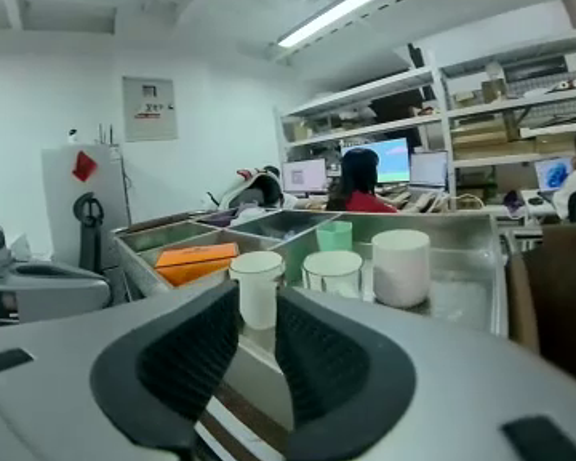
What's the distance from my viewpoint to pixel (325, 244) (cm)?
44.0
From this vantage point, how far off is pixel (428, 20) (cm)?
179.0
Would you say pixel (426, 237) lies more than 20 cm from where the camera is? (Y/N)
Y.
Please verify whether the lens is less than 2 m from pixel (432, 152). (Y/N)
Y.
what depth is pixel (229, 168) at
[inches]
93.2
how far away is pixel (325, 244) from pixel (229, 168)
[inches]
84.2
